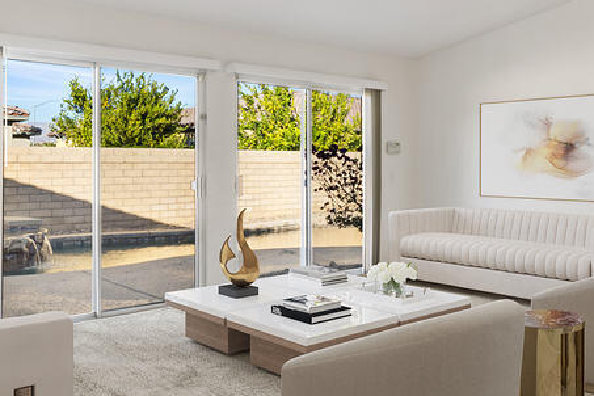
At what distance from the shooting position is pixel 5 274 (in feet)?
16.4

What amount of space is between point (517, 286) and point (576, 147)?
167 centimetres

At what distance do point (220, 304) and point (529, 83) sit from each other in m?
4.23

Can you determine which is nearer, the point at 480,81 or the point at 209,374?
the point at 209,374

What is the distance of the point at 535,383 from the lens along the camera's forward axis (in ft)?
9.01

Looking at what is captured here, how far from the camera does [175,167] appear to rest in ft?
18.9

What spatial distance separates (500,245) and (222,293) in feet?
8.96

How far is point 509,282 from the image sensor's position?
5.43m

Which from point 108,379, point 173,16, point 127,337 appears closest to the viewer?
point 108,379

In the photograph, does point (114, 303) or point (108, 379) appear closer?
point (108, 379)

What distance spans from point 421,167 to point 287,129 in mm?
2039

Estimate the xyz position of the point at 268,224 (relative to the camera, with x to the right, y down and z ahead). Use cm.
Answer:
(-27, 27, 659)

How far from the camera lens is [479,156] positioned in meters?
6.97

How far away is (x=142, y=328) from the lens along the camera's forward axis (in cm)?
493

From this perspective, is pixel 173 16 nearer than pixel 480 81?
Yes

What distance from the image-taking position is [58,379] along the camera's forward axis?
217cm

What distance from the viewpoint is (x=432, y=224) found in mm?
6692

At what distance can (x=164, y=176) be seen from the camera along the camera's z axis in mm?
5685

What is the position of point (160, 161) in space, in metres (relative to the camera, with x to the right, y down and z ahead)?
(-1.18, -0.33, 5.66)

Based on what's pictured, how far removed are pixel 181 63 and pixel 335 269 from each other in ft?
7.53

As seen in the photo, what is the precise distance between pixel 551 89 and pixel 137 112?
13.4ft

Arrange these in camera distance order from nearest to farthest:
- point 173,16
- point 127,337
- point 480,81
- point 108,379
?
point 108,379 < point 127,337 < point 173,16 < point 480,81

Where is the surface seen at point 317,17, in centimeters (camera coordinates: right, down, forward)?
(22, -172, 583)
